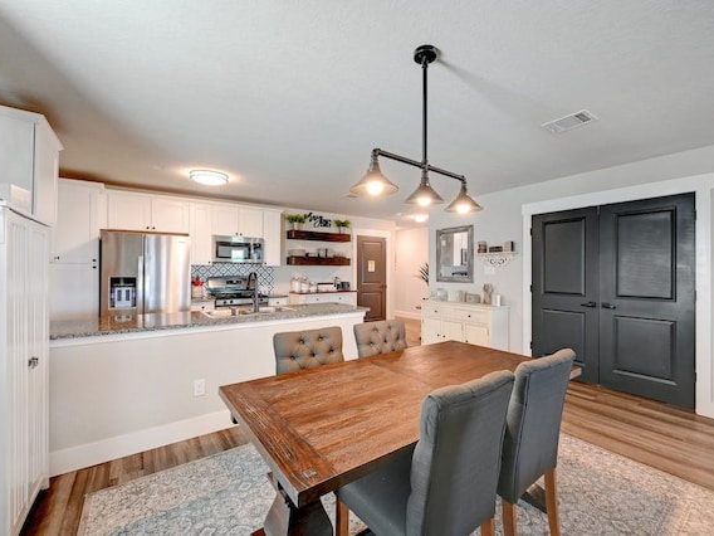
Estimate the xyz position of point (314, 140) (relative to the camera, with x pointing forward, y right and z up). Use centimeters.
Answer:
(297, -35, 110)

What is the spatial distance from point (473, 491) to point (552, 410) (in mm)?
599

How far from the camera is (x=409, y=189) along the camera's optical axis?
4666 millimetres

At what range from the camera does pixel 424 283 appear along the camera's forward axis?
8618 mm

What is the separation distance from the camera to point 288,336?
2127mm

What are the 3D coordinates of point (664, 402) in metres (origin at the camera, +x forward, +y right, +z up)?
(3.25, 3.02, -1.31)

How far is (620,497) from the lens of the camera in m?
1.94

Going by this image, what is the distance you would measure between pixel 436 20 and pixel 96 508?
10.0ft

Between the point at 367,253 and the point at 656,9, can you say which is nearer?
the point at 656,9

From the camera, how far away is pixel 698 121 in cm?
246

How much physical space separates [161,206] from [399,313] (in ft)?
20.6

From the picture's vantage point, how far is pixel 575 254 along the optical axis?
3.87 meters

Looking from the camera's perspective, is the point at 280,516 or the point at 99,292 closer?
the point at 280,516

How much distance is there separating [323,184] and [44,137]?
2.70 m

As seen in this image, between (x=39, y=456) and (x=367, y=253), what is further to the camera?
(x=367, y=253)

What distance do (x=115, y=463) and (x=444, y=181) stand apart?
408 centimetres

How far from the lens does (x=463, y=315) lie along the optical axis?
4.67 meters

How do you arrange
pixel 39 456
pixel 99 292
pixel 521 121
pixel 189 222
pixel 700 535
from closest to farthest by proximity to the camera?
pixel 700 535
pixel 39 456
pixel 521 121
pixel 99 292
pixel 189 222

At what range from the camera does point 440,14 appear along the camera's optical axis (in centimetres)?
148

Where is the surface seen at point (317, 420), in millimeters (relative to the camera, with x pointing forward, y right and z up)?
(1350, -151, -599)

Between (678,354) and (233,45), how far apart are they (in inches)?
173

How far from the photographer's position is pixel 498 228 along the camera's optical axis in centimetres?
471

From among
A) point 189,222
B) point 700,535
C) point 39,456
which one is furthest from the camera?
point 189,222
